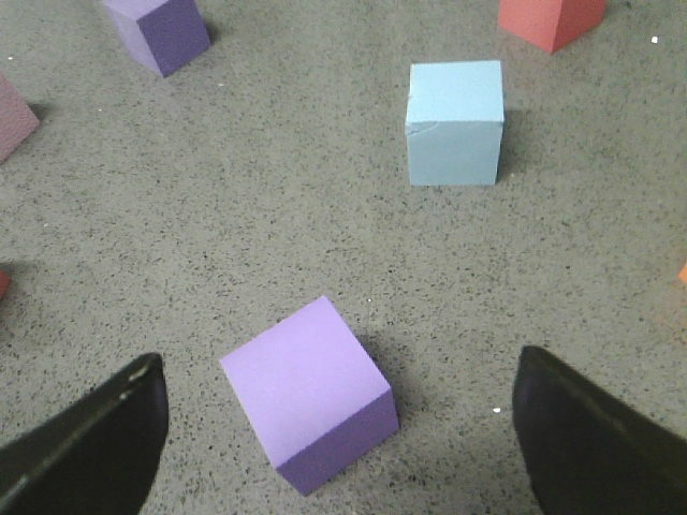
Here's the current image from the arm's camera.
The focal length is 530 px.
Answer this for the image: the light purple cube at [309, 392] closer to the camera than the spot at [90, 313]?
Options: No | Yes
Yes
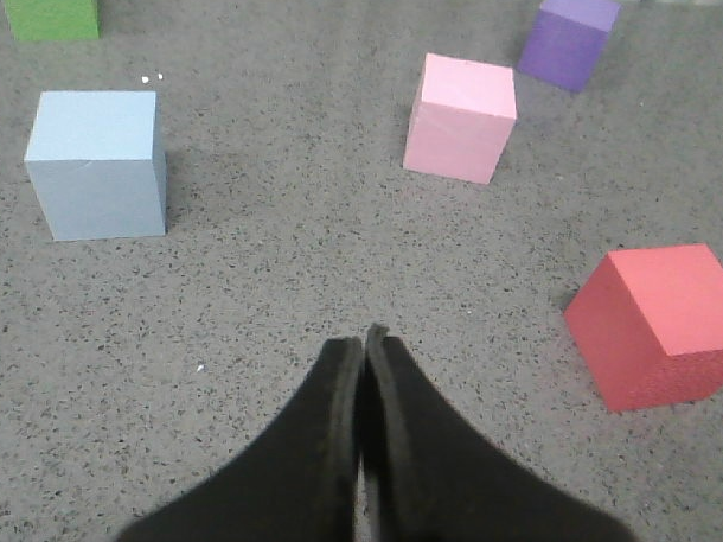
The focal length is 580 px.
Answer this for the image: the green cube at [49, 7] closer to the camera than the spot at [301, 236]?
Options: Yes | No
No
